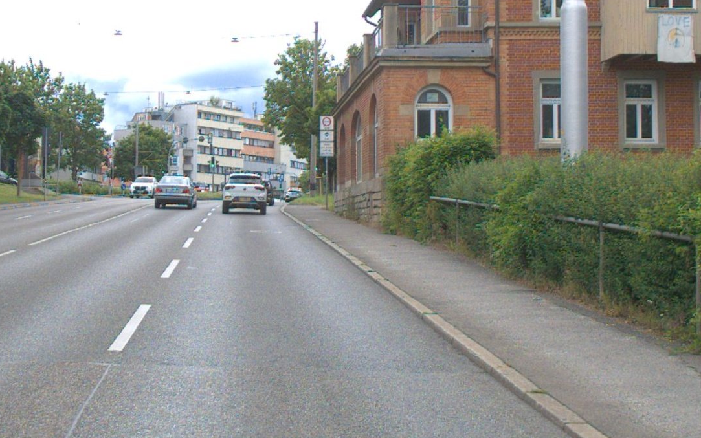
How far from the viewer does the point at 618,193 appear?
11.8 meters

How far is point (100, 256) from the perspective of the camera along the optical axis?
1814 centimetres

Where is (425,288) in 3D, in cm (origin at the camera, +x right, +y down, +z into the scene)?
(98, 87, 1386)

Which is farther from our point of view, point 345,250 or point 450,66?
point 450,66

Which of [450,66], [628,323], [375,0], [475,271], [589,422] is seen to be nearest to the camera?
[589,422]

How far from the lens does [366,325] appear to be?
10847 mm

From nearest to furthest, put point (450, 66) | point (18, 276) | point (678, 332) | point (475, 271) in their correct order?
point (678, 332) < point (18, 276) < point (475, 271) < point (450, 66)

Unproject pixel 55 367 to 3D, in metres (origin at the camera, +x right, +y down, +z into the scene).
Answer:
(-2.27, 1.09, 7.95)

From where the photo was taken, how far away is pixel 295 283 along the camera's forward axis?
47.4 feet

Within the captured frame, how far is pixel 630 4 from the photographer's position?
2810cm

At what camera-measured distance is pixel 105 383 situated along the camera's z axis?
7395mm

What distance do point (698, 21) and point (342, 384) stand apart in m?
23.3

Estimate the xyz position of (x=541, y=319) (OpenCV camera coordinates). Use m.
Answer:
(1.96, 0.98, 11.07)

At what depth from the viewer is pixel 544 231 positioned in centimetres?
1454

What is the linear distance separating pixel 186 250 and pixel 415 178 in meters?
5.87

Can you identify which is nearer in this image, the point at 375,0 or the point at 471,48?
the point at 471,48

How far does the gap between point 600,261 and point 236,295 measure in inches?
171

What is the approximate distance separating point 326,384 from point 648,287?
4027 millimetres

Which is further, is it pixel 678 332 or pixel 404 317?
pixel 404 317

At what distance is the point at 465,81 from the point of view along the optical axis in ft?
95.0

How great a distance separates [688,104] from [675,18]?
259cm

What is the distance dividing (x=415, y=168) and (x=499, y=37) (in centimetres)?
682

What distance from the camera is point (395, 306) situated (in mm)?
12270
